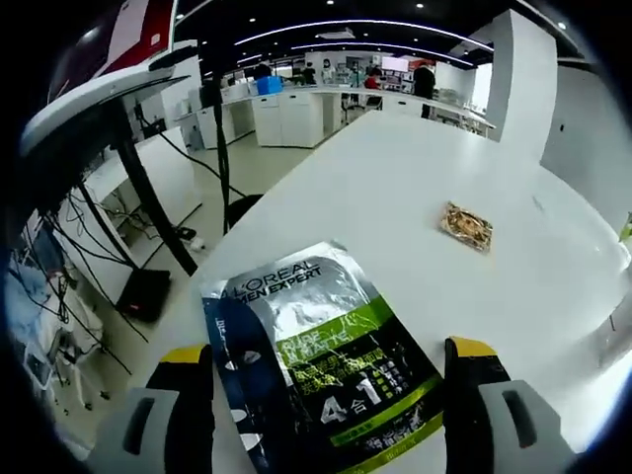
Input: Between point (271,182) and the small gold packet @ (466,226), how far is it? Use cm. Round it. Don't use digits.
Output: one hundred eighty-three centimetres
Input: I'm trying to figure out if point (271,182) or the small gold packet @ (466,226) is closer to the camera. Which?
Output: the small gold packet @ (466,226)
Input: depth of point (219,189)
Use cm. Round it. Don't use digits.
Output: one hundred eighty-one centimetres
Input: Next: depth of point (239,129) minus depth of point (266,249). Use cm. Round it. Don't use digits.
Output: two hundred seventy-one centimetres
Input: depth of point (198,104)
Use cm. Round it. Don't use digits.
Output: two hundred twenty-nine centimetres
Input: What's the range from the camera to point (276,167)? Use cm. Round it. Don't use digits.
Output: two hundred one centimetres
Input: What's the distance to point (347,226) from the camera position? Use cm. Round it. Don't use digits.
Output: nineteen centimetres
